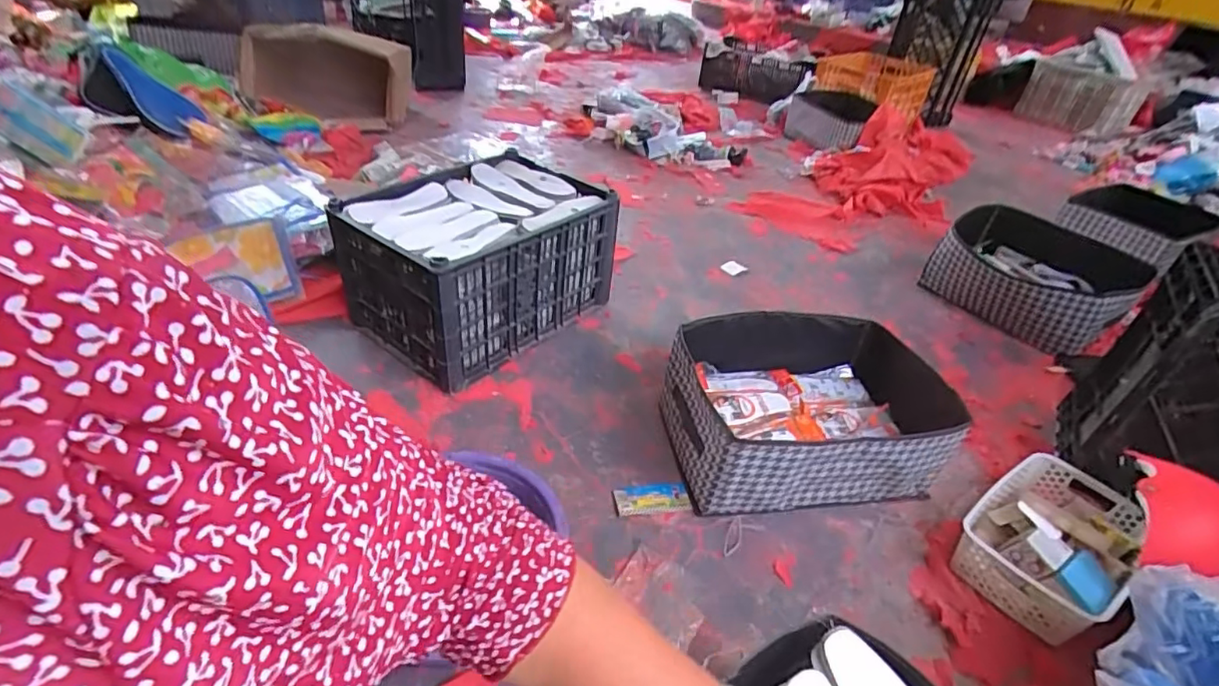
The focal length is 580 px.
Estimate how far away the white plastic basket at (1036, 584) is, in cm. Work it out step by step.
Opposite edges: (982, 495), (1127, 599)
Actual size ≈ 27.4 cm
Size in the image = √((1127 - 982)² + (599 - 495)²) = 178 px
Distance from the camera = focal length · actual size / size in the image = 580 · 27.4 / 178 = 89.3 cm
